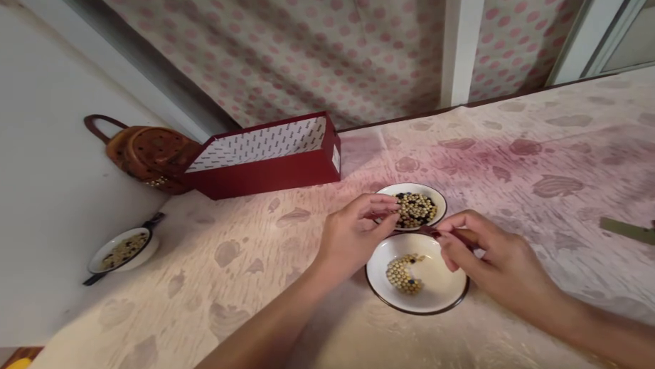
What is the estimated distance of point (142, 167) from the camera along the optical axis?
0.55 m

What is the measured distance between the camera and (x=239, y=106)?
0.75 metres

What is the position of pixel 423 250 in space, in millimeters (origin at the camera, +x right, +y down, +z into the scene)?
(130, 117, 291)

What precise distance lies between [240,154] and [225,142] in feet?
0.18

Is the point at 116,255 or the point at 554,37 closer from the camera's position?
the point at 116,255

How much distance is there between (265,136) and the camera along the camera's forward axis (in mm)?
604

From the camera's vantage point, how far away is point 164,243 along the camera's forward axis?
1.584ft

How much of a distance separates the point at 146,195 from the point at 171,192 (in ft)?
0.18

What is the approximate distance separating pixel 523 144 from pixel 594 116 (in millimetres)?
159

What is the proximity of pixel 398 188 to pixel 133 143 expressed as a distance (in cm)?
61.1

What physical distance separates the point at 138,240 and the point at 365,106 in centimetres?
74.5

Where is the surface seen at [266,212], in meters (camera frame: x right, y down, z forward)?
(-0.122, 0.076, 0.466)

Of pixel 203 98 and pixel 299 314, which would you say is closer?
pixel 299 314

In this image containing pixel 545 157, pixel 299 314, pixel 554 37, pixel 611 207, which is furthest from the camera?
pixel 554 37

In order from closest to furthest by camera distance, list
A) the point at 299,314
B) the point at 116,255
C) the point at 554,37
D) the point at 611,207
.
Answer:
the point at 299,314 → the point at 611,207 → the point at 116,255 → the point at 554,37

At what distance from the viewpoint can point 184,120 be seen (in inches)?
26.84

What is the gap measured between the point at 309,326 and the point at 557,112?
680 millimetres

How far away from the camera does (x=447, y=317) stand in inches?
9.32

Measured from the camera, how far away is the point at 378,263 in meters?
0.28

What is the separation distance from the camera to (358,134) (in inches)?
23.71

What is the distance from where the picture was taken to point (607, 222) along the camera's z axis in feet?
0.83

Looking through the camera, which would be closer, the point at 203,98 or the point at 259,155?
the point at 259,155

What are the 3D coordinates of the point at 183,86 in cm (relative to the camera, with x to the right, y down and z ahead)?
(-49.1, -45.0, 79.9)
